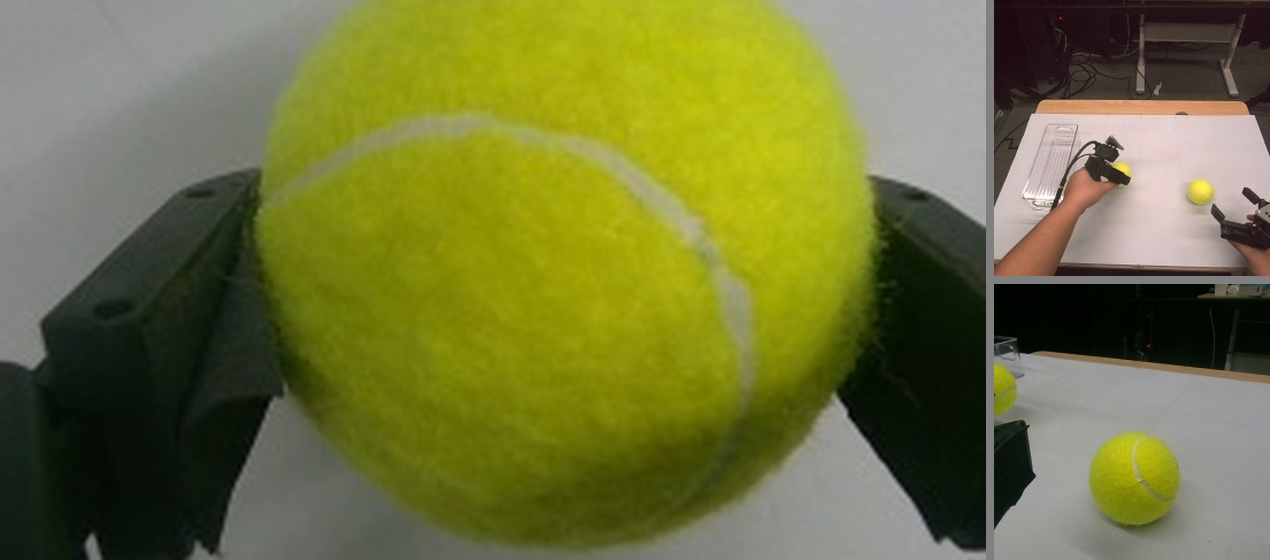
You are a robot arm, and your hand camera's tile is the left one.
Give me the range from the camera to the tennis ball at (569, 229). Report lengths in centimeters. Close to 5.8 cm.
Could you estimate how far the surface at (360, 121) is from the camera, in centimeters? 6.4 cm, roughly.
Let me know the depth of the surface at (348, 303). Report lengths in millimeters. 65 mm or so.
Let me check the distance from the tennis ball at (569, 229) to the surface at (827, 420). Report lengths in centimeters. I'd say 12.0 cm.
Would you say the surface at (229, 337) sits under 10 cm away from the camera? Yes.
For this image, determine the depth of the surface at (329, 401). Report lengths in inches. Somewhere near 2.7 in.
